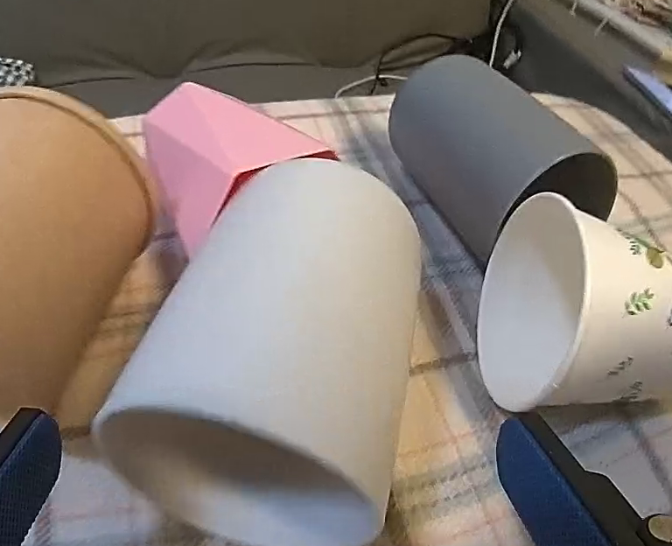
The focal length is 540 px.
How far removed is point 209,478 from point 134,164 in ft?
0.332

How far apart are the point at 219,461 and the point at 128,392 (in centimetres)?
5.5

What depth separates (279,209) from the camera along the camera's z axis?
142mm

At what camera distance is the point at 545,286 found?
17.3cm

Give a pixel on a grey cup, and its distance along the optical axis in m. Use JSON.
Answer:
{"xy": [491, 154], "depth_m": 0.202}

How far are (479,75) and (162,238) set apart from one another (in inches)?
6.37

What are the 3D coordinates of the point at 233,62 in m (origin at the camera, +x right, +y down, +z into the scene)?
(-0.164, -0.346, 0.826)

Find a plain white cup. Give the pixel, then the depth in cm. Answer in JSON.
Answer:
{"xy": [281, 355], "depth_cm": 10.7}

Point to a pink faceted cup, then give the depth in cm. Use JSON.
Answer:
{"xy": [220, 163], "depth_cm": 17.2}

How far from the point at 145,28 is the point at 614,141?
702mm

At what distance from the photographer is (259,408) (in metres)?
0.095

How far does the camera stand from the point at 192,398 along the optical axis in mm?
94

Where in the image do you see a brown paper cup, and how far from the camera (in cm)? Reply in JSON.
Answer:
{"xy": [1, 259], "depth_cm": 11.7}

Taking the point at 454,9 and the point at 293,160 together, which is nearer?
the point at 293,160

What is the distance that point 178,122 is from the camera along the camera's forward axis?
20.3 centimetres

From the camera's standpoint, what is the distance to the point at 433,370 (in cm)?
19.2

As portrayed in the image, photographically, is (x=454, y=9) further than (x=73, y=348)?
Yes

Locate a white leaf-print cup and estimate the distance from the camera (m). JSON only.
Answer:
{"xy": [605, 320], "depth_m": 0.141}

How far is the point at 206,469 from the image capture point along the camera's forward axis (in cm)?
14.5

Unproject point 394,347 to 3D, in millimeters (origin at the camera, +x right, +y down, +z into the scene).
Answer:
(14, 18, 129)

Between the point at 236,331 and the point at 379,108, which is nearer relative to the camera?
the point at 236,331

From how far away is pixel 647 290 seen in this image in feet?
0.485
